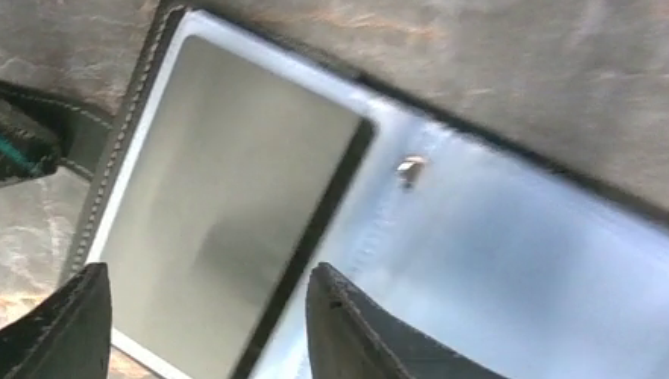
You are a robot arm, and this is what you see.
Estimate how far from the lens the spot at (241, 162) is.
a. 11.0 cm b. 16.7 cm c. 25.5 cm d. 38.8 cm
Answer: b
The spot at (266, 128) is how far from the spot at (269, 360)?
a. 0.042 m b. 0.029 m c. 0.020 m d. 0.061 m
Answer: d
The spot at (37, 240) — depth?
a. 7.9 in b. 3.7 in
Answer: a
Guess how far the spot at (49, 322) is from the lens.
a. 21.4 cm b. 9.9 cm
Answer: b
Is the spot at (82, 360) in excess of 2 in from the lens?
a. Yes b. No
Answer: a
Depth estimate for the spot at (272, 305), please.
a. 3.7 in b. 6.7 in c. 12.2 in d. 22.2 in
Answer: b
